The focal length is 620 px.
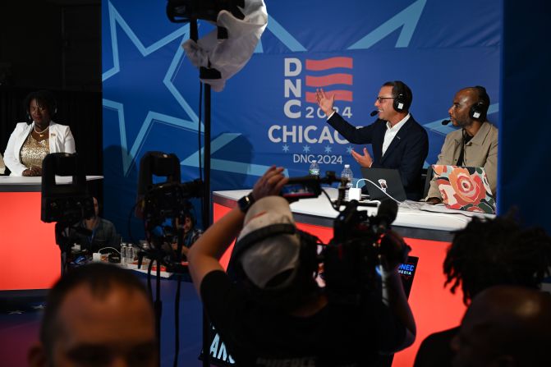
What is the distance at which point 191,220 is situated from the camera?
201 cm

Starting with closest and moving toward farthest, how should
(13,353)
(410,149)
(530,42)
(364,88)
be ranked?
(530,42) → (13,353) → (410,149) → (364,88)

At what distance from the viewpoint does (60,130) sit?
5.21 meters

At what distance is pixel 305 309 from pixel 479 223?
42 centimetres

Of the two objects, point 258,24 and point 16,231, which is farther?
point 16,231

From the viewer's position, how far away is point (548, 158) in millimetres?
2010

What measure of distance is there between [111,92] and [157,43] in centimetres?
77

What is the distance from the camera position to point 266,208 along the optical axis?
47.8 inches

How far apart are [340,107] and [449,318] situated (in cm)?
331

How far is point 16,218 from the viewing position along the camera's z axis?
4.53 metres

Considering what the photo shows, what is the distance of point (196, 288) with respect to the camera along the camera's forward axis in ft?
4.50

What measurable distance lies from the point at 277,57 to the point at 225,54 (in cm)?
386

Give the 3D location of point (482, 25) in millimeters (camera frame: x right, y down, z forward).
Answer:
(1733, -1328, 5156)

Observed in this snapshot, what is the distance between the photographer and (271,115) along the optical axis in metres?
6.00

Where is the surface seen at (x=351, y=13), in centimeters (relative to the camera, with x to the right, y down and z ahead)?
(69, -155, 562)

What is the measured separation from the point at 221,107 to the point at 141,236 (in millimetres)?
1716

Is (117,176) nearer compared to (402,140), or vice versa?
(402,140)

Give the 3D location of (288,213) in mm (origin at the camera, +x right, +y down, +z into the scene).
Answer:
(26, 57, 1197)

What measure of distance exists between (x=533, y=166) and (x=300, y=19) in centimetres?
409

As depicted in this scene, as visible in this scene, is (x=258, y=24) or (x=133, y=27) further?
(x=133, y=27)

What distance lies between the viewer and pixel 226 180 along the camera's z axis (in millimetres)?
6270

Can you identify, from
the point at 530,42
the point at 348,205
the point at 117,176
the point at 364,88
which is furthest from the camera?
the point at 117,176

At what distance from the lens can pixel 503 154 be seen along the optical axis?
6.75 ft
